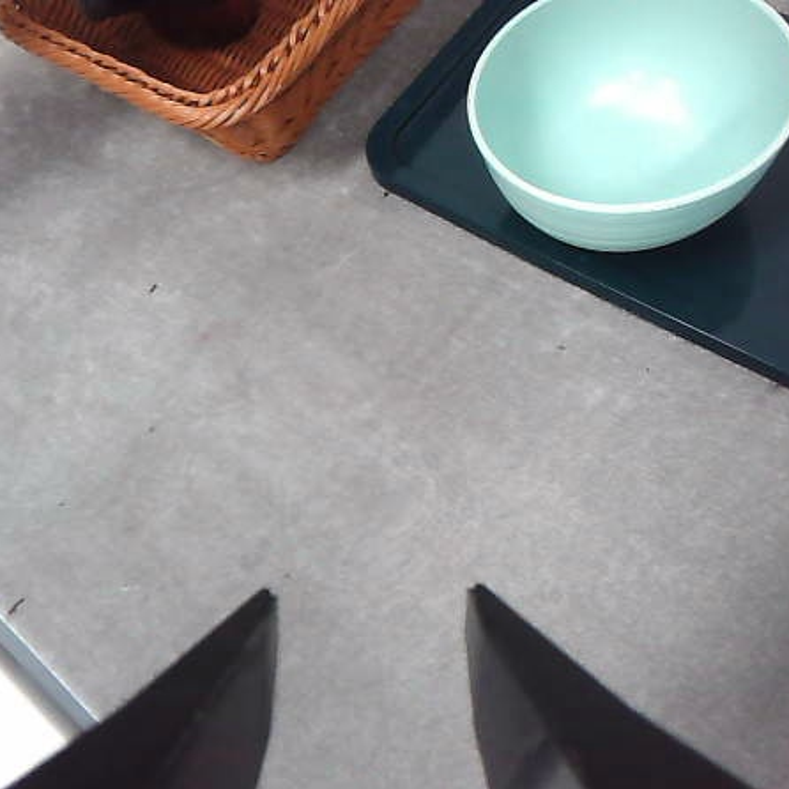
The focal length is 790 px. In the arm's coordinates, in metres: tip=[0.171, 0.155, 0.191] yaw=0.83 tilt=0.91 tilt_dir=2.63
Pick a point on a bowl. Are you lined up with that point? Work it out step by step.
Bowl: at (637, 115)
Where the gripper would land if it went straight down: (508, 751)
Error right in the image ~ 0.079 m
Error up in the image ~ 0.258 m
Image right, in the arm's axes = (cos(yaw), sin(yaw)) = (cos(0.83), sin(0.83)) = (0.675, 0.738)
Image up, in the arm's axes = (-sin(yaw), cos(yaw)) = (-0.738, 0.675)
Move = error right * image right + error up * image up = 0.079 * (0.675, 0.738) + 0.258 * (-0.738, 0.675) = (-0.137, 0.232) m
New position = tip + move = (0.171, 0.155) + (-0.137, 0.232) = (0.034, 0.387) m
Distance to move = sqrt((-0.137)**2 + 0.232**2) = 0.269 m
Lined up (within 0.02 m)? 0.269 >= 0.02, so no
